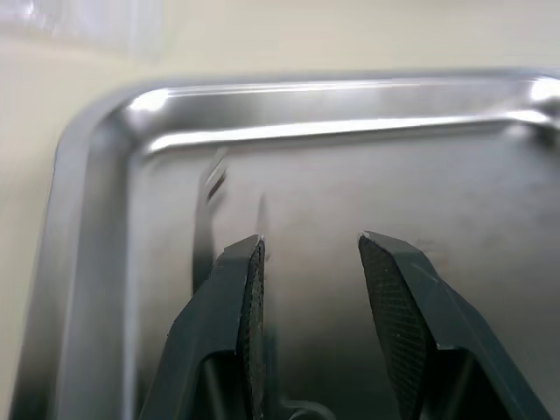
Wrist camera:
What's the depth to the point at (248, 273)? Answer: It's about 3 in away.
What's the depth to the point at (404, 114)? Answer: It's about 7 in away.
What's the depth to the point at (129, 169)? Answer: It's about 5 in away.
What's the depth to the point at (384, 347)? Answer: It's about 3 in away.
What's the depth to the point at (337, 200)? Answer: It's about 6 in away.
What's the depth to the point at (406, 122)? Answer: It's about 7 in away.
